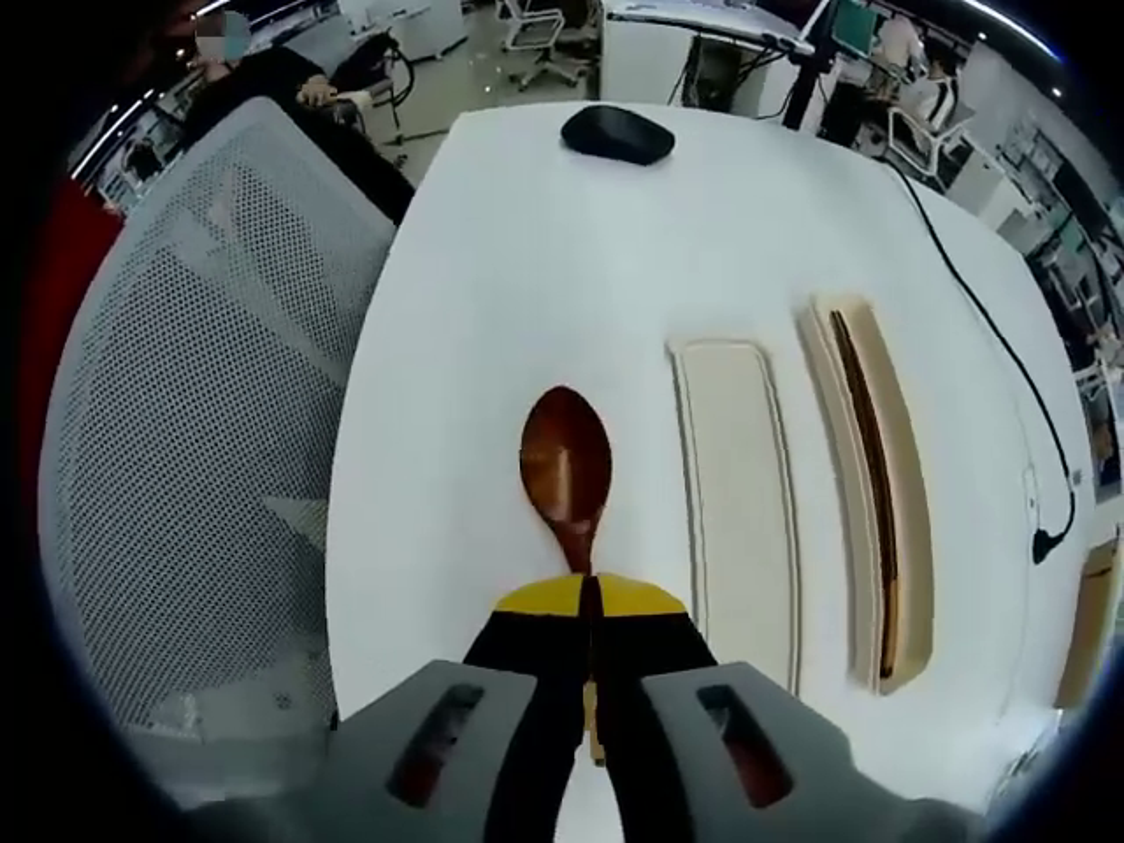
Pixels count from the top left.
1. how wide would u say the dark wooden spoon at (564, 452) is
3.9 cm
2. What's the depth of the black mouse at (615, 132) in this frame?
24.7 cm
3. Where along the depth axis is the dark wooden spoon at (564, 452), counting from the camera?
16.1 cm
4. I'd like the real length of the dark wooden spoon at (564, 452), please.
7.6 cm
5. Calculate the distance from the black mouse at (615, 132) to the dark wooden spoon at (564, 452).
26.7 cm
